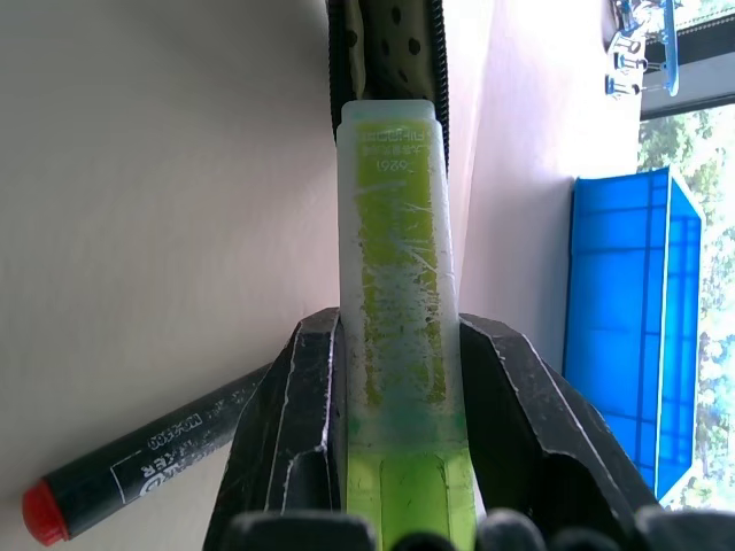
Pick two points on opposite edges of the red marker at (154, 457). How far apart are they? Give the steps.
True size ~ 1.7 cm
Edges: (140, 428), (166, 480)
Size in pixels = sqrt((166 - 140)**2 + (480 - 428)**2) = 58 px
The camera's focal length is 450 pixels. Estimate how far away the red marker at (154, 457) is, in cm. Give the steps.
Distance = focal length * true size / size in pixels = 450 * 1.7 / 58 = 13.2 cm
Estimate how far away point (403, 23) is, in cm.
11.0
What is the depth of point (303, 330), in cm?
8.4
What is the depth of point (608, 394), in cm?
37.3
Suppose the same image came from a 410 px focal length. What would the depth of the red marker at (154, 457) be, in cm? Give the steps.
Distance = focal length * true size / size in pixels = 410 * 1.7 / 58 = 12.0 cm
